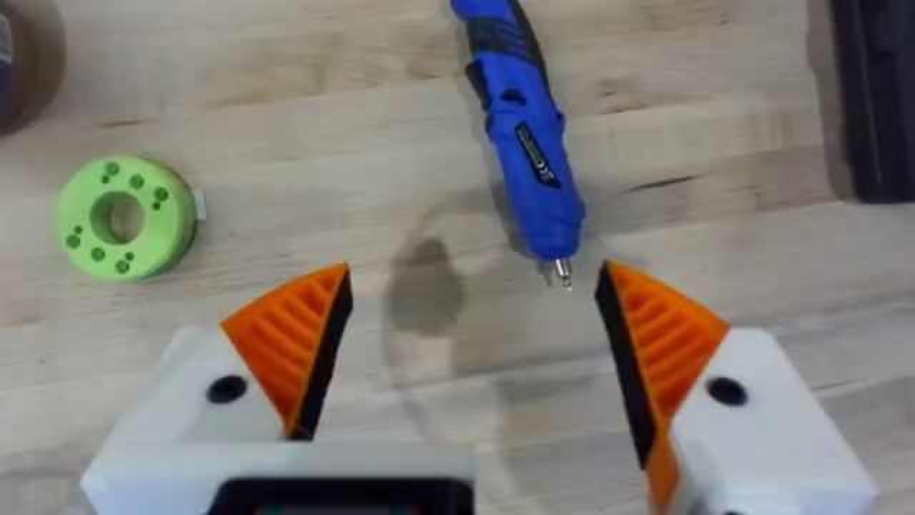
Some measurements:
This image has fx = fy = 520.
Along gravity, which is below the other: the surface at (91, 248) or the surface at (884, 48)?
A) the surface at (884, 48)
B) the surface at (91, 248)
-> B
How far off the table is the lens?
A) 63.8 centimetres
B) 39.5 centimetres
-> B
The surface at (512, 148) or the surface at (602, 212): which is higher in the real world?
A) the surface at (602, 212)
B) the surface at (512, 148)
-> B
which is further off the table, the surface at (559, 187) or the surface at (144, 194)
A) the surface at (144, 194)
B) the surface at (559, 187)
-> B
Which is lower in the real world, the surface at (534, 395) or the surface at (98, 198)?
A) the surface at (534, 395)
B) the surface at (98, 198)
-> A
